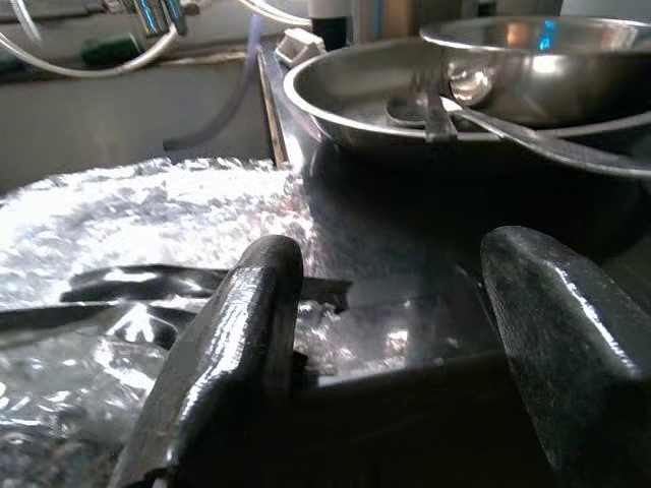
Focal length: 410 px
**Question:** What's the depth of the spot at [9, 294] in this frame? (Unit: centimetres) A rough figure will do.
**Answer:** 11 centimetres

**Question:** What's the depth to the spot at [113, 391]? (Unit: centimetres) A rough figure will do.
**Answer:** 9 centimetres

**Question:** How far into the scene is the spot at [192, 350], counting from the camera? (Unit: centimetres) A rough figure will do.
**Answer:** 6 centimetres

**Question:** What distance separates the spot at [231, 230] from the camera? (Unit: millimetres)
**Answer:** 132 millimetres

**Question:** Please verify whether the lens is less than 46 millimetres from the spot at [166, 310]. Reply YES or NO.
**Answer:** NO

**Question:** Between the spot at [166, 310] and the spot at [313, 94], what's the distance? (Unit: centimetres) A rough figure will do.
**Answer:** 17 centimetres

